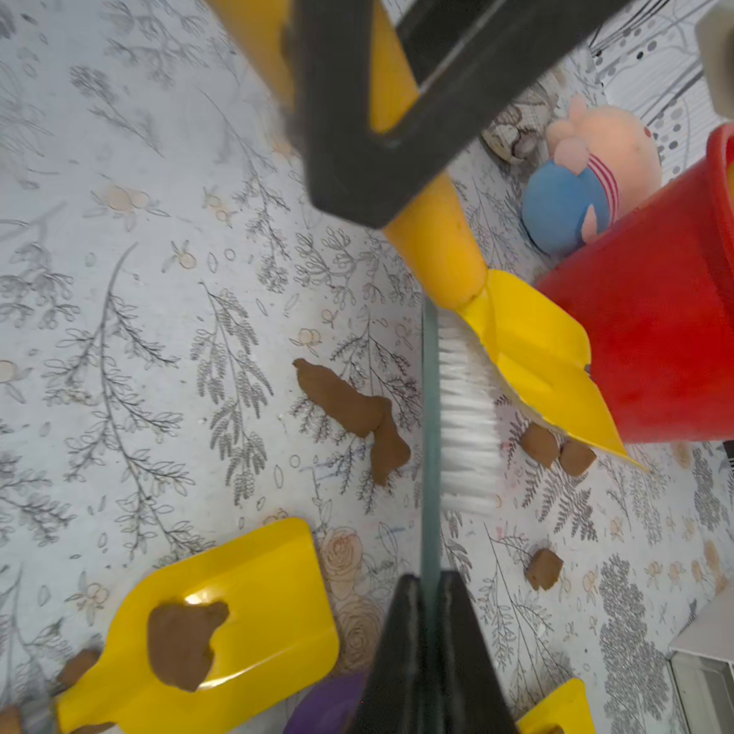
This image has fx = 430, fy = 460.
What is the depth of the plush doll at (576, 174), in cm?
39.1
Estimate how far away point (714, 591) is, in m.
0.446
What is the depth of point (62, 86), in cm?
22.1
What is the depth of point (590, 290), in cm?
31.6
